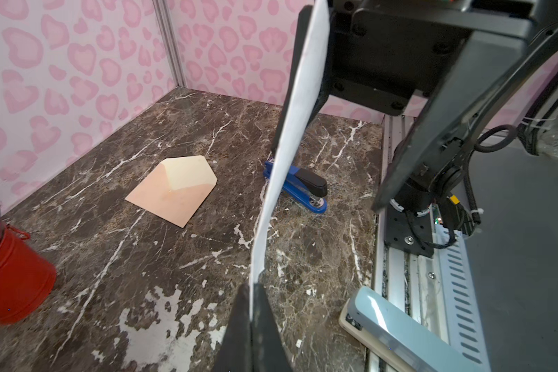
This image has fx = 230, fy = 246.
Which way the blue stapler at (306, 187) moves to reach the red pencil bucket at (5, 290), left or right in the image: left.
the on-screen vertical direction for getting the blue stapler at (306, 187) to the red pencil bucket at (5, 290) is down
